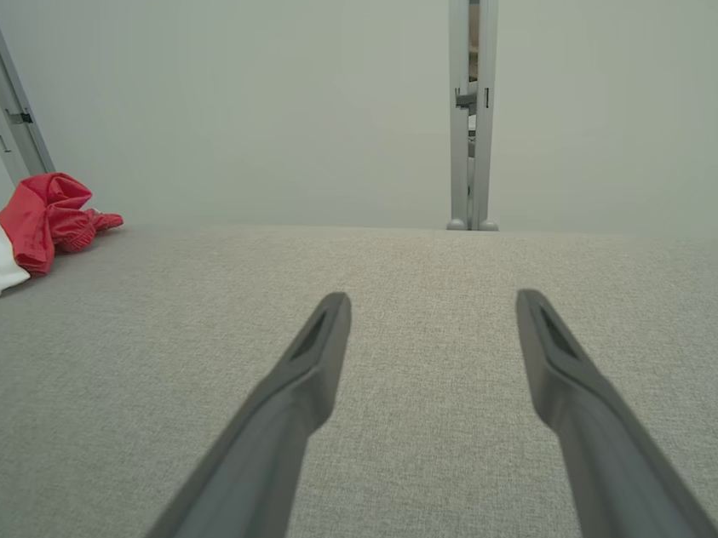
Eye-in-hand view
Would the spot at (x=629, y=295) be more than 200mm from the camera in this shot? Yes.
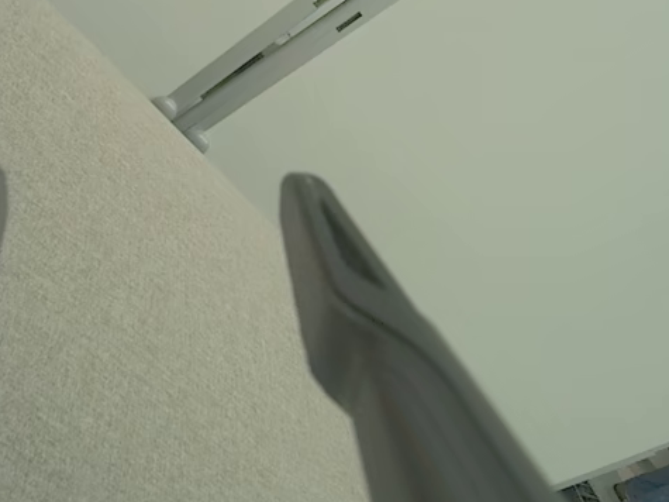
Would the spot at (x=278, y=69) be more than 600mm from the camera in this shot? Yes.
